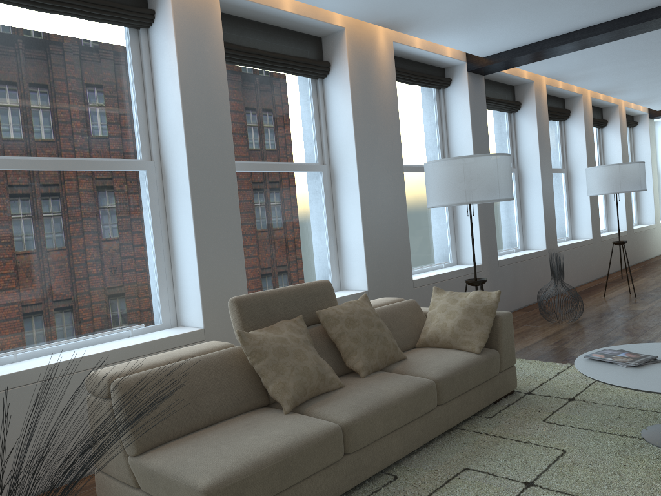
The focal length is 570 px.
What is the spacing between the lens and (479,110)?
6718mm

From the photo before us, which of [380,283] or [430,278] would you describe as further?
[430,278]

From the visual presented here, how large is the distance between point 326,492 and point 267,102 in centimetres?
328

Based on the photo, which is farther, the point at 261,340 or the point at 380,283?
the point at 380,283

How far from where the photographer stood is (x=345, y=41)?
5.04 metres

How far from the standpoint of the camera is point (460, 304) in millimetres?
3936

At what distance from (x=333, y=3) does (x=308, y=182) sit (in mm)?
1484

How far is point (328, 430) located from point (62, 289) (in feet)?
6.43

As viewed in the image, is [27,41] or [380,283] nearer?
[27,41]

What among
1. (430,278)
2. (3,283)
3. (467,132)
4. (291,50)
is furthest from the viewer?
(467,132)

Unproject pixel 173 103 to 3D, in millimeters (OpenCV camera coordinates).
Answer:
(-1053, -971, 3851)

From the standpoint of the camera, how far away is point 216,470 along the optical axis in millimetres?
2239

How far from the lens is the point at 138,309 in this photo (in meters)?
3.88

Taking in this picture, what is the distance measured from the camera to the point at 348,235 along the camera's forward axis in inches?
205

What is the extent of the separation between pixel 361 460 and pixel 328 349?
0.81 metres

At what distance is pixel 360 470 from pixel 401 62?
4.59m

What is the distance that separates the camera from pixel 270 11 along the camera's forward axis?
4477 millimetres

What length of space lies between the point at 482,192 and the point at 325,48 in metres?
2.02

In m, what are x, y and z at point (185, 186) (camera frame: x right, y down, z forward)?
(-0.97, -0.41, 3.85)

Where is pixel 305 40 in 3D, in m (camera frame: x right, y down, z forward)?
(-0.23, -1.83, 5.06)

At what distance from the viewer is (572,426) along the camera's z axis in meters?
3.29

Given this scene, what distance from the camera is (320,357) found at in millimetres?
3250

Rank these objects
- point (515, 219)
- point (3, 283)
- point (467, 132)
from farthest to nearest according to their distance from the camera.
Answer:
point (515, 219)
point (467, 132)
point (3, 283)
